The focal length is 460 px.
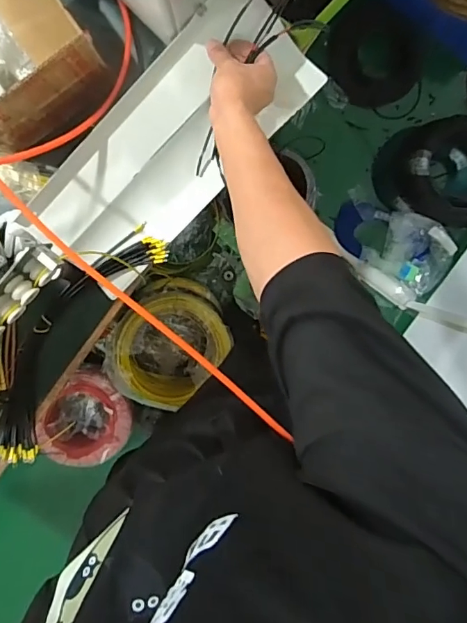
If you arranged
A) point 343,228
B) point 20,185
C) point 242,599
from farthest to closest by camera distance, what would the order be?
point 343,228, point 20,185, point 242,599

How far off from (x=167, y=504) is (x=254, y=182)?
0.988ft

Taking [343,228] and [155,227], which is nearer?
[155,227]

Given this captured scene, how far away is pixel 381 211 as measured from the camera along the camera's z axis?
4.566 ft

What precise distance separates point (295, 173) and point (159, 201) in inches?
27.33

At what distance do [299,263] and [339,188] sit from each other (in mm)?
1100

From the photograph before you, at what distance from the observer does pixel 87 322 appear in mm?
705

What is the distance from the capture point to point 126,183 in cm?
63.8

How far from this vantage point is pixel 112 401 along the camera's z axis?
56.19 inches

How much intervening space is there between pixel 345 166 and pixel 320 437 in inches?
49.27

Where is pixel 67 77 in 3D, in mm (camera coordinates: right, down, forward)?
(-206, -291, 538)

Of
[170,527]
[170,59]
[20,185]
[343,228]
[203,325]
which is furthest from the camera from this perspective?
[343,228]

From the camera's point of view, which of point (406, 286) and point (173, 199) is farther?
point (406, 286)

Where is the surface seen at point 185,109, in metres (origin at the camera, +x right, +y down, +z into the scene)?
(-0.066, -0.279, 0.607)

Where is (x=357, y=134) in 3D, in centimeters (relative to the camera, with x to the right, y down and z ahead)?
(37.9, -54.6, 137.6)

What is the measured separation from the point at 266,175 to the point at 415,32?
46.75 inches

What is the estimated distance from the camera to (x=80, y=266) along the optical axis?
21.27 inches

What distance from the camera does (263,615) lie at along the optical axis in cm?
24.6

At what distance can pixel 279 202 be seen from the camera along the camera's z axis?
1.418 feet

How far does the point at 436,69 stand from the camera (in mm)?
1318

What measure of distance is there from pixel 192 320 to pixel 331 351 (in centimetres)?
104.7

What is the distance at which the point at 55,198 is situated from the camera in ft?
2.049

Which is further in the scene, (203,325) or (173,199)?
(203,325)
